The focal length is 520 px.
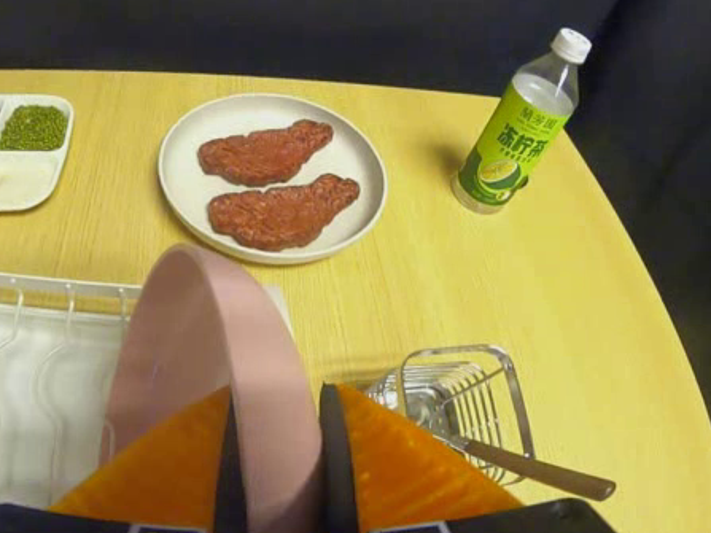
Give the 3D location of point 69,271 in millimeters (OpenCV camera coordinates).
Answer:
(-214, 11, 352)

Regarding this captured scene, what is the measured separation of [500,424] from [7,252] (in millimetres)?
404

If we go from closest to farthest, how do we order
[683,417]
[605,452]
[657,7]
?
[605,452] < [683,417] < [657,7]

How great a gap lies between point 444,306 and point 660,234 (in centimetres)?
65.8

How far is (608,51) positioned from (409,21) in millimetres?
437

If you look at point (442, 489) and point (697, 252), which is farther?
point (697, 252)

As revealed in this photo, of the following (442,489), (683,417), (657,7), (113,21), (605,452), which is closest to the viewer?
(442,489)

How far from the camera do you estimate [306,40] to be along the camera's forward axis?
0.60 meters

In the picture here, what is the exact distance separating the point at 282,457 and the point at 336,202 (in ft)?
1.16

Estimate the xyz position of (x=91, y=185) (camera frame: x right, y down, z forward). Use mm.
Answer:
(-228, -75, 405)

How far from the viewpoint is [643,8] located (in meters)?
0.69

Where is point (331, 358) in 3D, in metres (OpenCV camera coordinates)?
(-0.016, 0.078, 0.379)

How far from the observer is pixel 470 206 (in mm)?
506

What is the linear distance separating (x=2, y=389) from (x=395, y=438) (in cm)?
29.8

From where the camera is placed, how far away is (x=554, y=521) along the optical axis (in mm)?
75

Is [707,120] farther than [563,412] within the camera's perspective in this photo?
Yes

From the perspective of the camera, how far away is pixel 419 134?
0.56m

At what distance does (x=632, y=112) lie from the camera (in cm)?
81.4

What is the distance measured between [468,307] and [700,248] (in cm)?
63.5

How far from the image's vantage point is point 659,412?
423mm

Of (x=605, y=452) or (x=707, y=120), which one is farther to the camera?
(x=707, y=120)

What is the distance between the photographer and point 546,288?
476 millimetres

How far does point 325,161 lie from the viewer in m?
0.49
